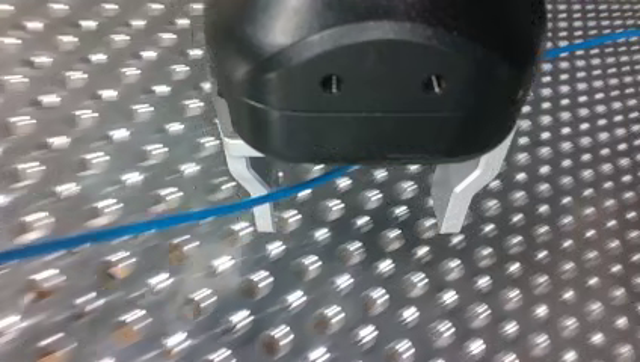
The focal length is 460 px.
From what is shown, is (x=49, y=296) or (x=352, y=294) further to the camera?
(x=352, y=294)

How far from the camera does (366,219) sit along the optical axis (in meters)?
0.188

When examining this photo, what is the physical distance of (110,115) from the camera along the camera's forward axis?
6.83 inches

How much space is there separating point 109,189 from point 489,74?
0.428 ft

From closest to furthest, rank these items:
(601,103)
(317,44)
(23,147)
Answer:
(317,44)
(23,147)
(601,103)

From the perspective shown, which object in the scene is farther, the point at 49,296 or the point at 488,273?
the point at 488,273

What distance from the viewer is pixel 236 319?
0.149 m

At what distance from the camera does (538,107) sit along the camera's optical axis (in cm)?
27.7

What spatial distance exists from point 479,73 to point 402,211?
0.123 metres

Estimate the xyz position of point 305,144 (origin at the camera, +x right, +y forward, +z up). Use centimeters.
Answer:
(-0.4, 9.0, 1.0)

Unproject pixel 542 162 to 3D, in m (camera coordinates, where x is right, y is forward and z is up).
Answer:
(0.118, 0.249, 0.018)

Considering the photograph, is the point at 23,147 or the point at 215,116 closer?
the point at 23,147

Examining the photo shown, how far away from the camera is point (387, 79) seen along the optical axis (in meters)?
0.078

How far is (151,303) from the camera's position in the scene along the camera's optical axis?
14.2cm

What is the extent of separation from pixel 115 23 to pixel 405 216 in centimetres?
15.1

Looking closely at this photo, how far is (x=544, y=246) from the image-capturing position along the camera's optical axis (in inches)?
8.46

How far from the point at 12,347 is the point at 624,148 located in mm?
325

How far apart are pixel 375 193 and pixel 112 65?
4.73 inches

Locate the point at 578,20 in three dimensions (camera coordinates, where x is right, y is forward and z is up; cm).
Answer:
(20.1, 36.4, 13.9)

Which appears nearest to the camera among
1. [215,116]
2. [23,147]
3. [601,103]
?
[23,147]

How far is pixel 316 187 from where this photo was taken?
18.8cm

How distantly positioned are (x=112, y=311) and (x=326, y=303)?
0.069 m

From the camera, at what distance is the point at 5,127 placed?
15.7 centimetres
